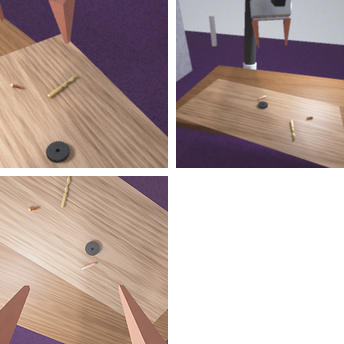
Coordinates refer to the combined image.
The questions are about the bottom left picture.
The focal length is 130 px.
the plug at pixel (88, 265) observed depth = 39.0 cm
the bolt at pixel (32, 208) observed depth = 36.0 cm
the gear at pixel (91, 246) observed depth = 37.5 cm
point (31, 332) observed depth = 133.0 cm
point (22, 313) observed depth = 46.2 cm
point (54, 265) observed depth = 40.7 cm
